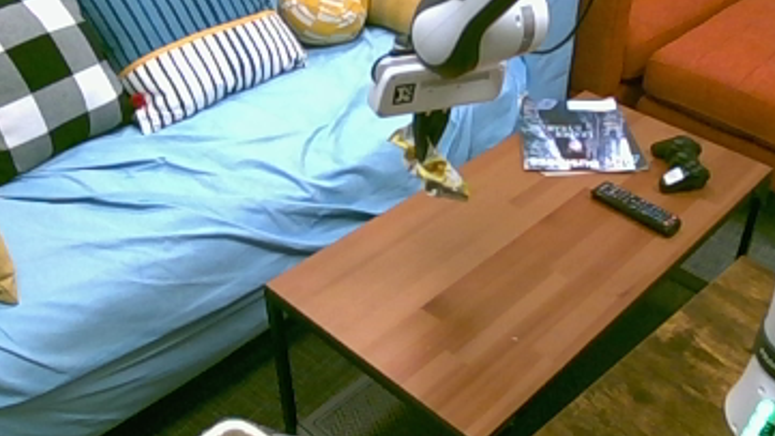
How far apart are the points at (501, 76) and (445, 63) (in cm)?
24.5
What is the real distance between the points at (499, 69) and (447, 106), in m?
0.087
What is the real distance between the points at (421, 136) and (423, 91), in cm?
8.6
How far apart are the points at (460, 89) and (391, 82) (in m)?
0.114
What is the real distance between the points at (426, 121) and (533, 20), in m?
0.250
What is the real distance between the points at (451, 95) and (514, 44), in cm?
19.6
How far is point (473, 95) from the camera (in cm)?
119.0
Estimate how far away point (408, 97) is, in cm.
113.4
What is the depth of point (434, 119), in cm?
119.3
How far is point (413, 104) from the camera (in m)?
1.145
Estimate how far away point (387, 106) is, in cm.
112.4
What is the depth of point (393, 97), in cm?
112.1
